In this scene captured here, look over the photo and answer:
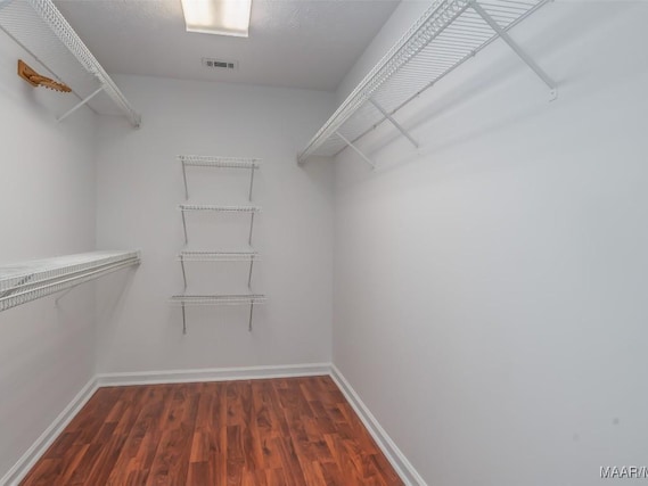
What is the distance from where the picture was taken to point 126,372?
9.23 ft

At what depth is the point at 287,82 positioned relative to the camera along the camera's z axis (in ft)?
9.69

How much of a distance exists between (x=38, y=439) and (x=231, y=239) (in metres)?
1.79

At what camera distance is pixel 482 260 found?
4.24 feet

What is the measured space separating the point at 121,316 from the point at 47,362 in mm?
822

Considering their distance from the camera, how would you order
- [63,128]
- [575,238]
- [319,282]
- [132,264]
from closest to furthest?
[575,238], [63,128], [132,264], [319,282]

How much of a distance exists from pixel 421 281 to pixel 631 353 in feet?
3.00

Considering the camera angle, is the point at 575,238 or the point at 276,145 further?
the point at 276,145

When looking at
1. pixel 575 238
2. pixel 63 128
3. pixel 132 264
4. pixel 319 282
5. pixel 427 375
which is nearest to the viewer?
pixel 575 238

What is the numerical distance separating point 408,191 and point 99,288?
253 cm

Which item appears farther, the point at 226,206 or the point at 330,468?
the point at 226,206

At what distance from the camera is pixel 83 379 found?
2532 millimetres

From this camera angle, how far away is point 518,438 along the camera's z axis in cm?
113

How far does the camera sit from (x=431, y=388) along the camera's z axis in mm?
1622

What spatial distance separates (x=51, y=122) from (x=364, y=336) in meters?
2.40

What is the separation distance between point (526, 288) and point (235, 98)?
273 cm

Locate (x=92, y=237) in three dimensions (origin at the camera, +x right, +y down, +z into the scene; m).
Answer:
(-1.85, -0.05, 2.68)

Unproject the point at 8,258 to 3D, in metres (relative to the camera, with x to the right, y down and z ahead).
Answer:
(-1.52, 0.08, 1.59)

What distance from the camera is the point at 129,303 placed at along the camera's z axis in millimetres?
2809

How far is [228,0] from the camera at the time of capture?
183cm

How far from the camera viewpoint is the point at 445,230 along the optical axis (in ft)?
4.96

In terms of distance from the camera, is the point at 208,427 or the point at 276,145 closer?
the point at 208,427

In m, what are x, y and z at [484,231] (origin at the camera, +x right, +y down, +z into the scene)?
(0.58, -0.04, 1.28)
